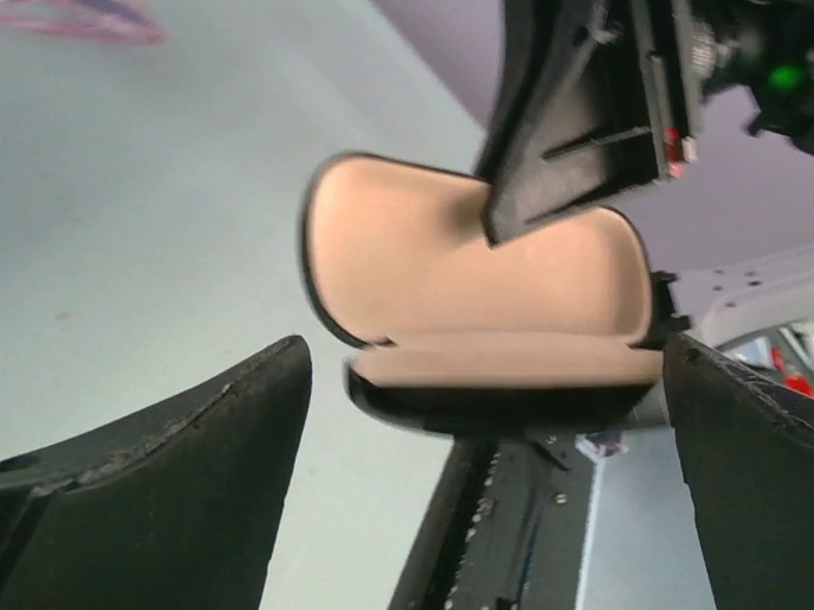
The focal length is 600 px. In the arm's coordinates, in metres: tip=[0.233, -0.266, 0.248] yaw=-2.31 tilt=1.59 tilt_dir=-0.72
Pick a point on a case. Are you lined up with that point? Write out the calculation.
Case: pixel (540, 353)
Going straight down, the gripper lands at: (449, 370)
Offset right in the picture ~ 0.025 m
Offset up in the picture ~ 0.012 m
Picture right, in the arm's axes = (cos(yaw), sin(yaw)) = (cos(-2.31), sin(-2.31)) = (-0.674, -0.739)
Picture up, in the arm's axes = (-sin(yaw), cos(yaw)) = (0.739, -0.674)
Move = offset right * picture right + offset up * picture up = 0.025 * (-0.674, -0.739) + 0.012 * (0.739, -0.674) = (-0.008, -0.027) m
New position = tip + move = (0.233, -0.266) + (-0.008, -0.027) = (0.225, -0.293) m
Length of the move = sqrt((-0.008)**2 + (-0.027)**2) = 0.028 m
Lined up (within 0.02 m)? 0.028 >= 0.02, so no
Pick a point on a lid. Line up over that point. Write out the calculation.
Lid: pixel (409, 276)
Going straight down, the gripper lands at: (449, 370)
Offset right in the picture ~ -0.005 m
Offset up in the picture ~ 0.040 m
Picture right, in the arm's axes = (cos(yaw), sin(yaw)) = (cos(-2.31), sin(-2.31)) = (-0.674, -0.739)
Picture up, in the arm's axes = (-sin(yaw), cos(yaw)) = (0.739, -0.674)
Move = offset right * picture right + offset up * picture up = -0.005 * (-0.674, -0.739) + 0.040 * (0.739, -0.674) = (0.033, -0.023) m
New position = tip + move = (0.233, -0.266) + (0.033, -0.023) = (0.266, -0.289) m
Length of the move = sqrt(0.033**2 + (-0.023)**2) = 0.040 m
Lined up before the move (within 0.02 m)? 0.040 >= 0.02, so no
